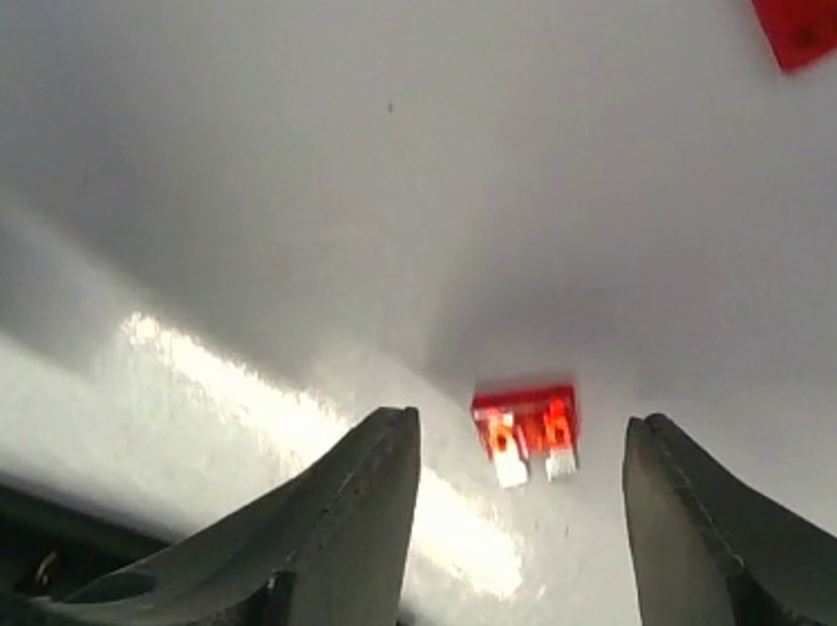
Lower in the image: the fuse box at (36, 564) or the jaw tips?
the fuse box at (36, 564)

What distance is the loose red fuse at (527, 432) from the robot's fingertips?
around 1.7 cm

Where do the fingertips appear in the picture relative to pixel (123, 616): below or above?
above

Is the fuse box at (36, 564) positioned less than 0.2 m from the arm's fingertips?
yes

